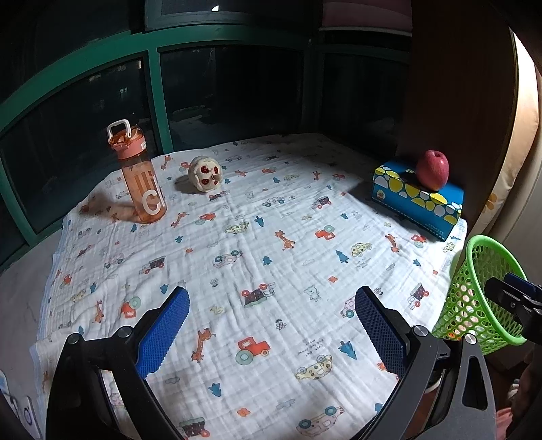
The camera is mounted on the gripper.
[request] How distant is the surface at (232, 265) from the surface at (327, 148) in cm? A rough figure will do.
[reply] 60 cm
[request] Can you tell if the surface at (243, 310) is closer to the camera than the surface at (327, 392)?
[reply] No
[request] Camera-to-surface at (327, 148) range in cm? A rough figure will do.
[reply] 73 cm
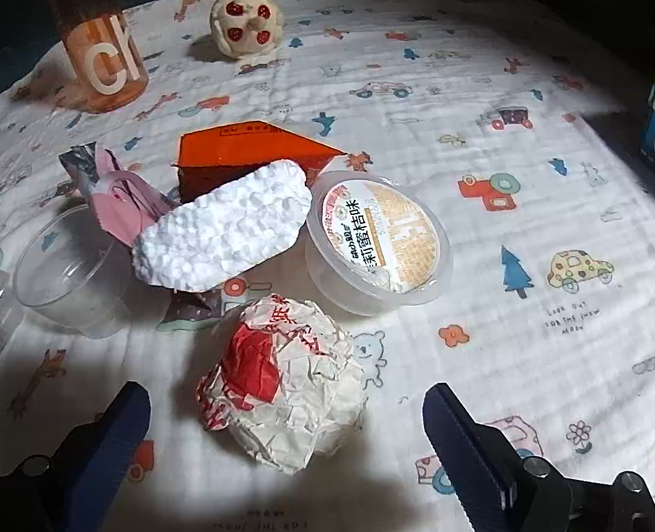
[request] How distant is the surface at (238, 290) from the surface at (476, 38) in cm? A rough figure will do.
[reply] 43 cm
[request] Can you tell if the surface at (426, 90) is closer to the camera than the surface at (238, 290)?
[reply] No
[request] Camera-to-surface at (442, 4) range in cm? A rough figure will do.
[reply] 47 cm
